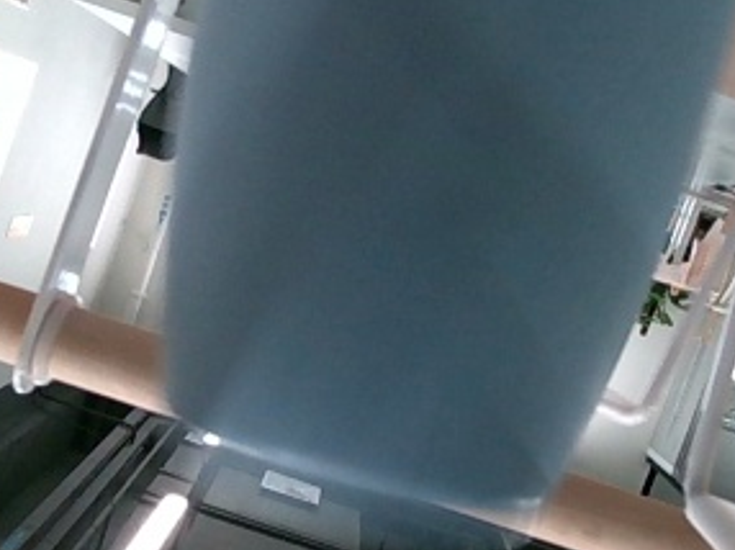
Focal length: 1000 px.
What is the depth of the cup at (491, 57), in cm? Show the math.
Real span ≈ 7.0 cm
Endpoints: (202, 5), (711, 97)
Span in pixels = √((711 − 202)² + (97 − 5)²) = 517 px
Depth = focal length × real span ÷ span in pixels = 1000 × 7.0 ÷ 517 = 13.5 cm
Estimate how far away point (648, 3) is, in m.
0.13
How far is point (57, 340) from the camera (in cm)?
17.3
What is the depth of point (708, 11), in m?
0.13
